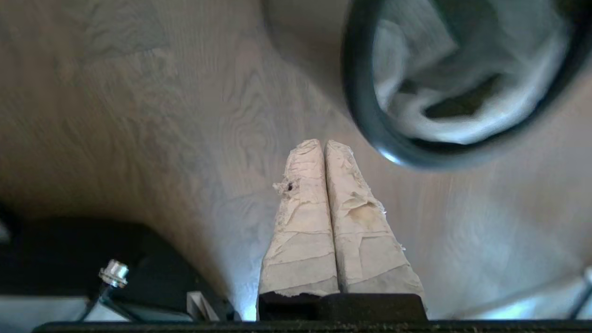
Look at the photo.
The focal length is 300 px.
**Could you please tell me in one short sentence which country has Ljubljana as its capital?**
Ljubljana is the capital of Slovenia.

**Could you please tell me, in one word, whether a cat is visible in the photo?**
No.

**Could you estimate how far the white trash bag at x=464, y=113 is from the camera in m?**
0.246 m

**The white trash bag at x=464, y=113 to the spot at pixel x=482, y=207, how far in m?**
0.755 m

**Estimate the distance from the camera to the spot at pixel x=131, y=26. Report lengths in m.**
0.454 m

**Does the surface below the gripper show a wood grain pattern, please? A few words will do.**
Yes, it does.

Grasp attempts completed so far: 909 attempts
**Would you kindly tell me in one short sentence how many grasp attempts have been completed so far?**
So far, 909 grasp attempts have been completed.

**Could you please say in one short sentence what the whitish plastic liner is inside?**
The liner is inside a round bin with a dark rim.

